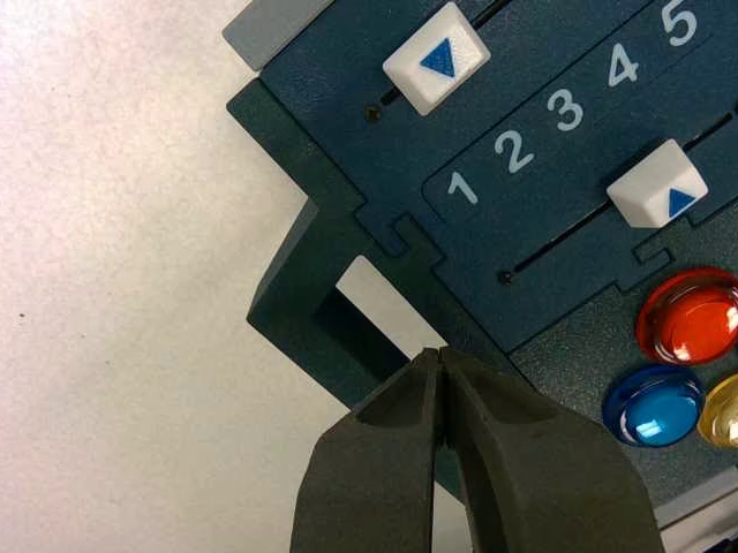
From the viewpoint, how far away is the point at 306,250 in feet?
0.445

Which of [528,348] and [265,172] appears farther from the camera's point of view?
[265,172]

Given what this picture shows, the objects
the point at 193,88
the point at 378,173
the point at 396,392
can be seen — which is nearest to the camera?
the point at 396,392

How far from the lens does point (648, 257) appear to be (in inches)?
5.41

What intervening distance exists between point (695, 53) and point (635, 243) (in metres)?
0.050

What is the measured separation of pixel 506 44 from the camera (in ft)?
0.375

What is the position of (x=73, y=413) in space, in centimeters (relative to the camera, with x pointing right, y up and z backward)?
(-15.0, -7.0, -26.4)

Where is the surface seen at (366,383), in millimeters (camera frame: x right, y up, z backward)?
(-1, -32, -150)

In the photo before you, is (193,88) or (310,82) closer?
(310,82)

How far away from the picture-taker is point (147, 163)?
20.8 cm

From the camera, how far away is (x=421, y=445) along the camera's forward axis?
3.21 inches

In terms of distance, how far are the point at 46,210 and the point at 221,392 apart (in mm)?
114

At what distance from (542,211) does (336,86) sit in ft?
0.203

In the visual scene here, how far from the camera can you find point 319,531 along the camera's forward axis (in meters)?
0.069

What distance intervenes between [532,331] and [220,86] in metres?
0.146

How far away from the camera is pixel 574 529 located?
67mm

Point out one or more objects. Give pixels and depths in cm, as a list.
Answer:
- buttons (692, 315): 13.6 cm

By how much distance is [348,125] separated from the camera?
4.86 inches
